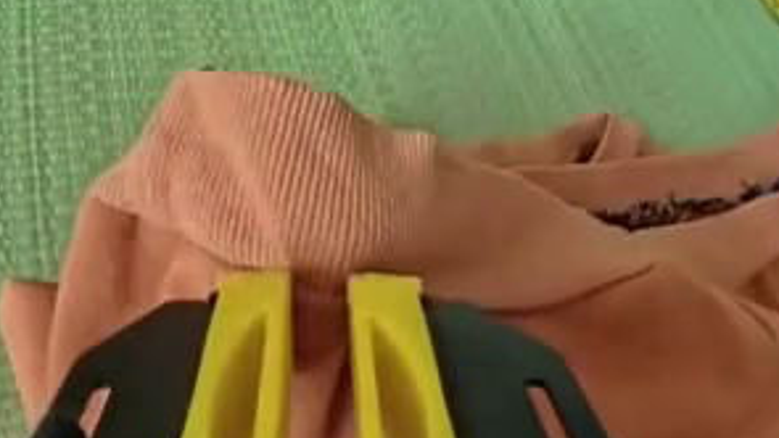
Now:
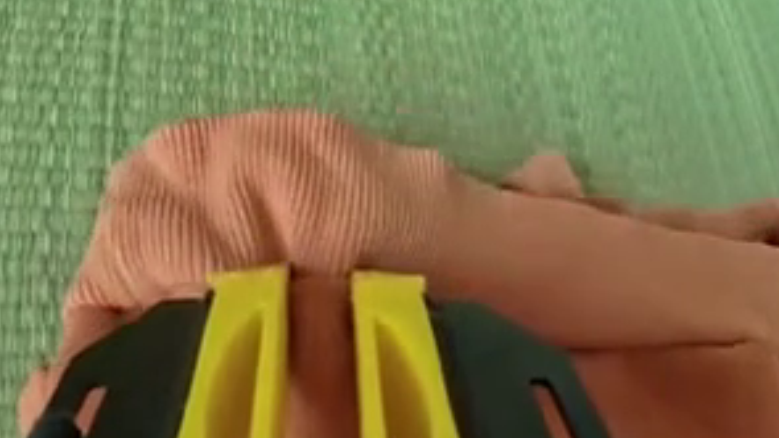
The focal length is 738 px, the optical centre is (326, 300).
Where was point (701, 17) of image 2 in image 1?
out of view
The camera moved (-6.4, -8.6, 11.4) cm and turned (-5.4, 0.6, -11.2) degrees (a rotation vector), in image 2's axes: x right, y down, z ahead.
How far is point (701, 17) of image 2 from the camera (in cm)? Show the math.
Match in image 1: out of view, so can't triangulate
Estimated depth ≈ 49.1 cm
